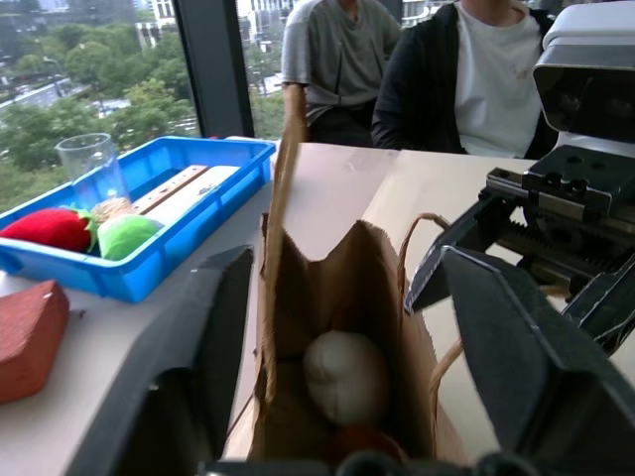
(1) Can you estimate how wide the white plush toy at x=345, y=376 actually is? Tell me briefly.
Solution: The breadth of the white plush toy at x=345, y=376 is about 0.051 m.
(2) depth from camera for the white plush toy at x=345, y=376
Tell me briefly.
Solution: The camera is separated from the white plush toy at x=345, y=376 by 0.229 m.
